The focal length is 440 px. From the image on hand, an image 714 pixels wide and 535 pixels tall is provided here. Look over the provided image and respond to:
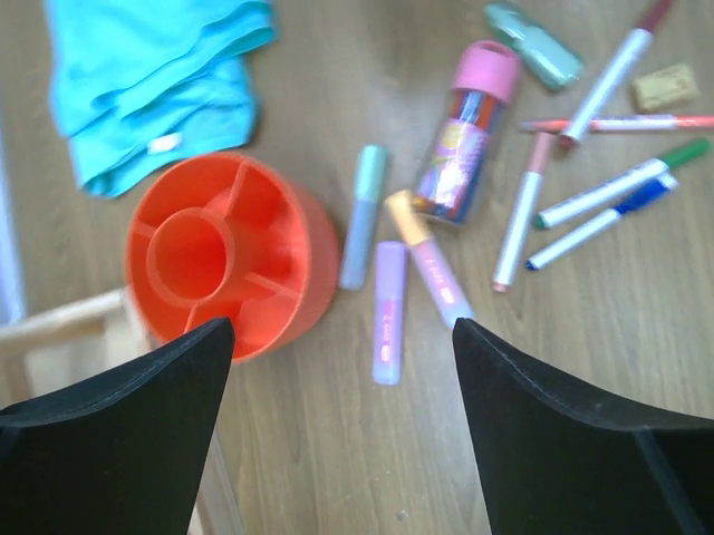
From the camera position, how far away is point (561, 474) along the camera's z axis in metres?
0.072

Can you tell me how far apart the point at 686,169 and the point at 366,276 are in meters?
0.249

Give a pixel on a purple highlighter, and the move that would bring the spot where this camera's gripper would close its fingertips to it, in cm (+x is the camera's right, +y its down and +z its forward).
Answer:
[388,312], offset (3.0, 1.3, 20.5)

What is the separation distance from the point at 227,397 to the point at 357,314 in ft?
0.514

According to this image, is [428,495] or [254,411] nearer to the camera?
[428,495]

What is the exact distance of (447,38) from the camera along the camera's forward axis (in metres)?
0.347

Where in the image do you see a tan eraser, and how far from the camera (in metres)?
[665,86], 0.297 metres

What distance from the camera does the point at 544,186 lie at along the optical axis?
333mm

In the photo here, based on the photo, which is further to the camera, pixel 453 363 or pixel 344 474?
pixel 344 474

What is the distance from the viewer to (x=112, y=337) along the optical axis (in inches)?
17.64

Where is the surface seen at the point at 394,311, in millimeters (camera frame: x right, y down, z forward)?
(28, 31, 354)

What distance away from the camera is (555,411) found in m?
0.074

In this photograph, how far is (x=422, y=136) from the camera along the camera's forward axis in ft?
1.169

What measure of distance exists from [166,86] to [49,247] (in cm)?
23.1

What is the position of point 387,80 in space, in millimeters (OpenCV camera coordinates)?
(23, -160, 362)

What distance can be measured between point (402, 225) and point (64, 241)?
372 mm

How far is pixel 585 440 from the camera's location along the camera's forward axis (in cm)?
6.4

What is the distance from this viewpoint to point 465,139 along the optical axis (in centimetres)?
30.7

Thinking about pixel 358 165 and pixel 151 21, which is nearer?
pixel 358 165

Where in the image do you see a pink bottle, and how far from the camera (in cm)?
(469, 134), 30.7 cm
